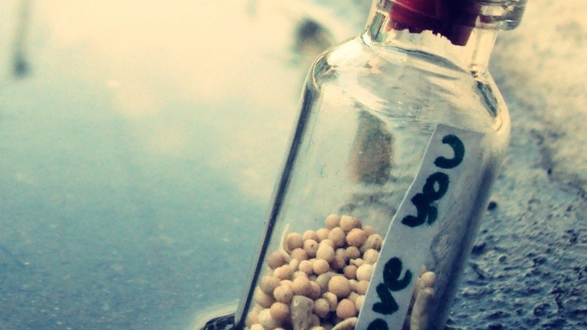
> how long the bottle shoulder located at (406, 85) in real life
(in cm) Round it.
It's about 2 cm long.
